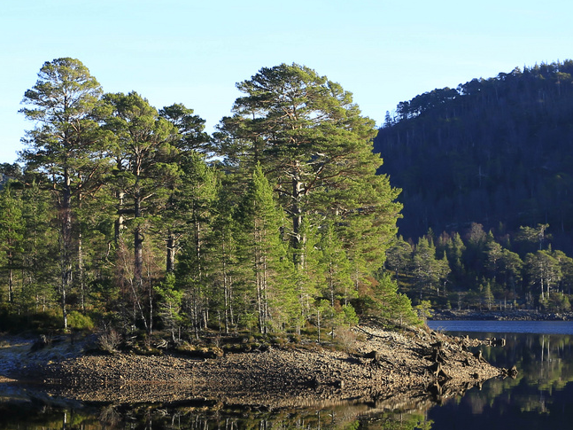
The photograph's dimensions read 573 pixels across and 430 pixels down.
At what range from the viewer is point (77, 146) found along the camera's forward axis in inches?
2506

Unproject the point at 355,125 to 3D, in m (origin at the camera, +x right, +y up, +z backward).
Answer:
(5.41, 7.13, -72.67)

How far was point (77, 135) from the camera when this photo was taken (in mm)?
63445

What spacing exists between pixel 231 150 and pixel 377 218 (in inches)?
578

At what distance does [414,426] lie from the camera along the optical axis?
3969cm

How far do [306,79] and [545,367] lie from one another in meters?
29.5

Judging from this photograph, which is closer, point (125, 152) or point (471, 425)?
point (471, 425)

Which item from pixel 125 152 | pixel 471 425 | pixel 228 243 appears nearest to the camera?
pixel 471 425

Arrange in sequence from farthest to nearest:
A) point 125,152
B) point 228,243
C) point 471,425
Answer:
point 125,152
point 228,243
point 471,425

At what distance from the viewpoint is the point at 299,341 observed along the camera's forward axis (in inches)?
2328

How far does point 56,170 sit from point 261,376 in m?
22.4

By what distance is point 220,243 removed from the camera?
2202 inches

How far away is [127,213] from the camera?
218 feet

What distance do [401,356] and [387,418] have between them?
20176mm

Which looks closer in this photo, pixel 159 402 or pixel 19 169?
pixel 159 402

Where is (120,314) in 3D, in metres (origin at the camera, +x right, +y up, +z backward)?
(-11.19, -6.68, -58.92)

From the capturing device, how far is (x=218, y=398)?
49.0m

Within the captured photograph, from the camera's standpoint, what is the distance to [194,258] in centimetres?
5631

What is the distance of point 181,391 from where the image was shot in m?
51.6

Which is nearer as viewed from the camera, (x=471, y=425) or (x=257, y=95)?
(x=471, y=425)

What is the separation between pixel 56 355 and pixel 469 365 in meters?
29.5

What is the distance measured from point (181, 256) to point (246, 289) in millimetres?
4698

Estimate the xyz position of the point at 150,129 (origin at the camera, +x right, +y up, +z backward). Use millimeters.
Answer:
(-10216, 6432, -66391)
